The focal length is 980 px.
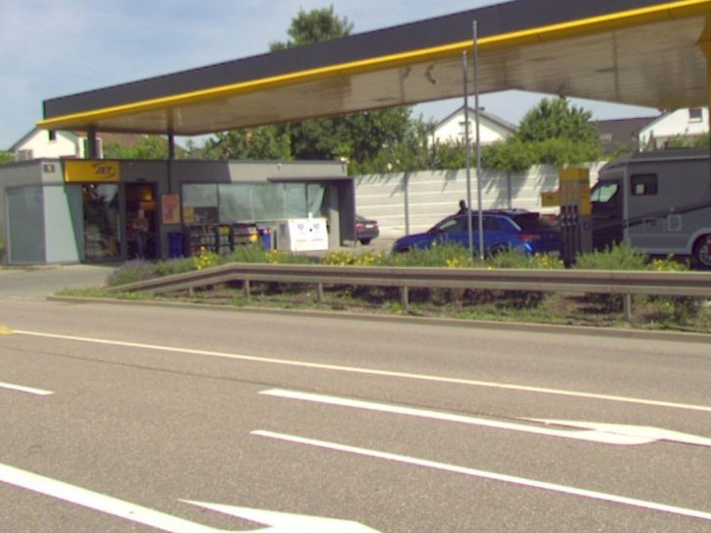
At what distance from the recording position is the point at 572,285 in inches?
542

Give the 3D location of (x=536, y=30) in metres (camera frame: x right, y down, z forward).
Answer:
(3.66, -4.61, 19.44)

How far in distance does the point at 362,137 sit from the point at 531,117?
10203 millimetres

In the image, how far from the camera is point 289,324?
1635cm

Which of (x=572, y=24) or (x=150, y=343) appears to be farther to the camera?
(x=572, y=24)

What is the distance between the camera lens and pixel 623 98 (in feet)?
98.8

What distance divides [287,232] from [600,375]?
2819 cm

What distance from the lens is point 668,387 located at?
29.8 feet

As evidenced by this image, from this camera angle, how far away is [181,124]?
32534 mm

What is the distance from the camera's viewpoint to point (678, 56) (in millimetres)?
22326

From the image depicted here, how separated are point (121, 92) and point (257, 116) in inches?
163

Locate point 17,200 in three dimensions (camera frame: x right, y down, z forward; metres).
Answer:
(-11.27, -2.15, 33.17)

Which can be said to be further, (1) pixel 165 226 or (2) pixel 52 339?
(1) pixel 165 226

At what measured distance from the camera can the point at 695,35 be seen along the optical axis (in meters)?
19.8

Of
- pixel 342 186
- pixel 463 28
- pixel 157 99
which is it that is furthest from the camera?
pixel 342 186

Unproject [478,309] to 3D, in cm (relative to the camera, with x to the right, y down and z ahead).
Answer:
(196, 66, 1548)

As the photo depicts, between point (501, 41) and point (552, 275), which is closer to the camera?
point (552, 275)

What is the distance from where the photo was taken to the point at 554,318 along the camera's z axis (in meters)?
14.0

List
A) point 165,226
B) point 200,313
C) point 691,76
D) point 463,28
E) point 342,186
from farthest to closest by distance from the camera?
point 342,186
point 165,226
point 691,76
point 463,28
point 200,313

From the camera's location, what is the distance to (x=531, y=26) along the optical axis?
1973 centimetres

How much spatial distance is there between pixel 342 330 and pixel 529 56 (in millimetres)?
9458

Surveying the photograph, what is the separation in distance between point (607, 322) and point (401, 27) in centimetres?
1071

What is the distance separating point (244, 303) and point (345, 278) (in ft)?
7.30
